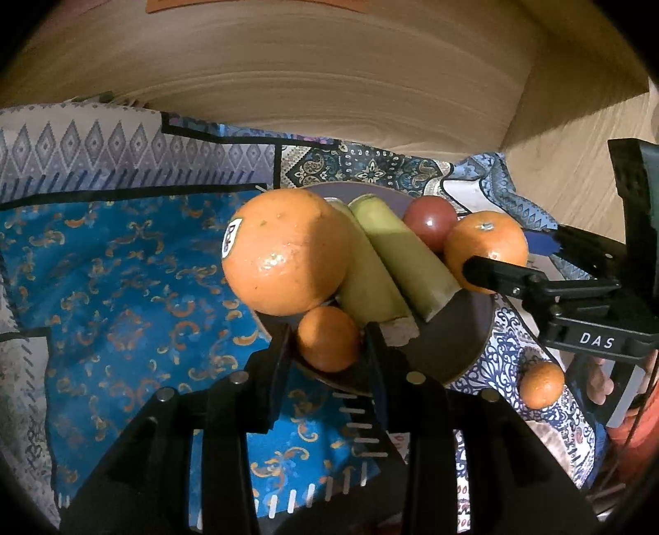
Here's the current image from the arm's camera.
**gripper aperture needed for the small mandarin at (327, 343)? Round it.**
3 centimeters

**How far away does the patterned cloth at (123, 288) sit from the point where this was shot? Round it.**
14 centimeters

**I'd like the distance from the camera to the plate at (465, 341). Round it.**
15 centimeters

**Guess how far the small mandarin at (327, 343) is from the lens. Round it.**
11 centimeters

